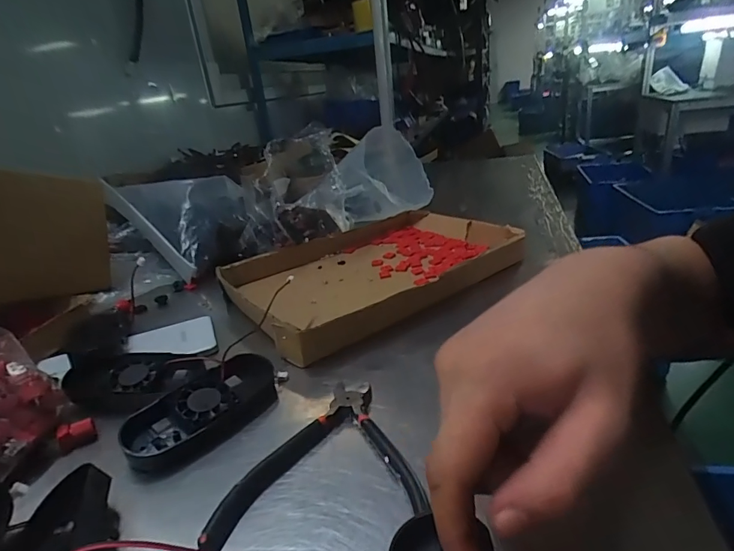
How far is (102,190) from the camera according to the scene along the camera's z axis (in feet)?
2.00

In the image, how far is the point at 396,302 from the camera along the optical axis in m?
0.42

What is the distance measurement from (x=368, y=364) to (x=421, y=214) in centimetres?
36.7

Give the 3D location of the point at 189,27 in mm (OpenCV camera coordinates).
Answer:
(-516, -721, 1269)

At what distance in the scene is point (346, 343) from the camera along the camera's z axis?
39.5 centimetres

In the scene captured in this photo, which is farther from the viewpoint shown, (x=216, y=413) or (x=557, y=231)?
(x=557, y=231)

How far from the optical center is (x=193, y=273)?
0.58 m

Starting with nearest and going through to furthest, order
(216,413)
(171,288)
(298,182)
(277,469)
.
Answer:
(277,469)
(216,413)
(171,288)
(298,182)

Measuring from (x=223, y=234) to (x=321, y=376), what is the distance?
0.34 meters

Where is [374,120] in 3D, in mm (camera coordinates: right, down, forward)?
(32, -663, 1864)

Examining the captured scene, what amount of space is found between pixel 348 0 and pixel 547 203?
883mm

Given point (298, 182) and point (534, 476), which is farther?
point (298, 182)

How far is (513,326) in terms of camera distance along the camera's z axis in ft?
0.59

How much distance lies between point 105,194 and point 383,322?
46.1cm

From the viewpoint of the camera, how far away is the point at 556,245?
22.66 inches

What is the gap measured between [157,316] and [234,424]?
273 millimetres

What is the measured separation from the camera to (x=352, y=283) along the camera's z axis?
0.52 metres

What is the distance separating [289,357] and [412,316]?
0.415 feet

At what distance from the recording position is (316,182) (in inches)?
42.76

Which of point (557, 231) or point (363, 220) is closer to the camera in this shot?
point (557, 231)

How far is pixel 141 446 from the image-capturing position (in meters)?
0.30

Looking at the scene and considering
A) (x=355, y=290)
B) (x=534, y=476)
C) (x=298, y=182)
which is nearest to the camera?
(x=534, y=476)

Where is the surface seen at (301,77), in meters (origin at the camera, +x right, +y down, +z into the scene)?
(-0.261, -0.792, 1.748)
